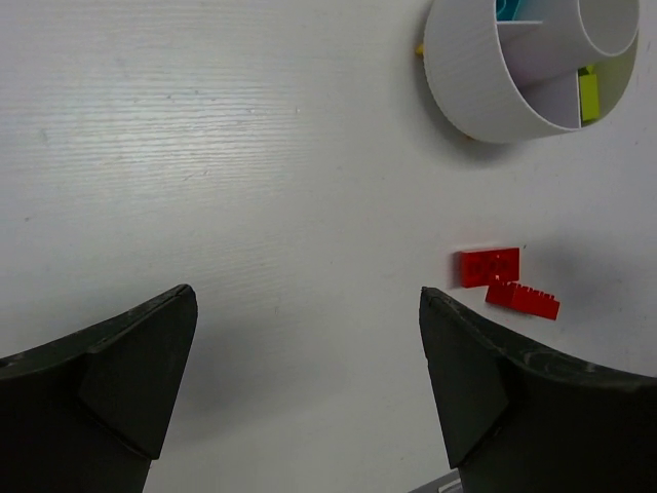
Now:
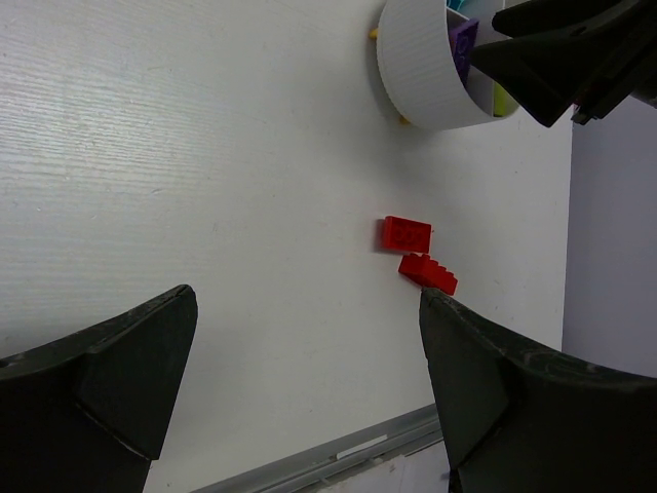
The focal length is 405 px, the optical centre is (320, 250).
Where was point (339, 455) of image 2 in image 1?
out of view
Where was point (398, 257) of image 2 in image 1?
[483, 289]
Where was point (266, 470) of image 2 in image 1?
out of view
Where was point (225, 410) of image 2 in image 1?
[311, 475]
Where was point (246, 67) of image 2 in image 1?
[276, 138]
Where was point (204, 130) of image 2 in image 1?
[244, 219]
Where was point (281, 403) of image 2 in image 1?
[368, 459]
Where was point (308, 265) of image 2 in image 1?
[377, 321]
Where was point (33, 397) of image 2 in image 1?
on the gripper
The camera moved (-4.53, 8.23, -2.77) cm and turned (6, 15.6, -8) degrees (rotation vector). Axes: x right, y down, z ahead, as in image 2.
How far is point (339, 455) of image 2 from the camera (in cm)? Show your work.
Same point in image 1: out of view, so can't triangulate
Depth ≈ 39.8 cm
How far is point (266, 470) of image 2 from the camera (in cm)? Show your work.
Same point in image 1: out of view, so can't triangulate
Depth ≈ 34.5 cm
